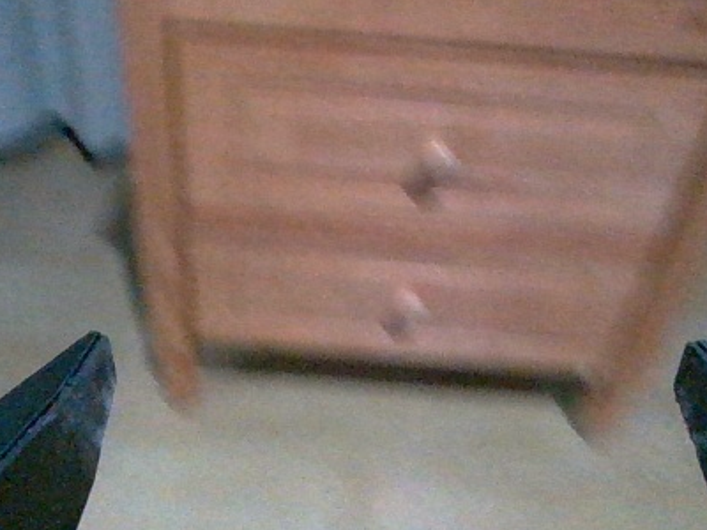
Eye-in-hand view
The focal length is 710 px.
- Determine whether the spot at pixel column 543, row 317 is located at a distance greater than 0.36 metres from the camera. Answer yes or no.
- yes
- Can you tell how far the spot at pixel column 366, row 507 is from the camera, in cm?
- 61.7 centimetres
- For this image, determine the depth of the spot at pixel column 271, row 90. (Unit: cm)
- 46.3 centimetres
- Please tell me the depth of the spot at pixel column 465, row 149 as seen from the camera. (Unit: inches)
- 19.3 inches
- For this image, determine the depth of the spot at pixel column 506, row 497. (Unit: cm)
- 63.6 centimetres
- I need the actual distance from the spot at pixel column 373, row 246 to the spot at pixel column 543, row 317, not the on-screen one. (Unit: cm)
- 16.2 centimetres
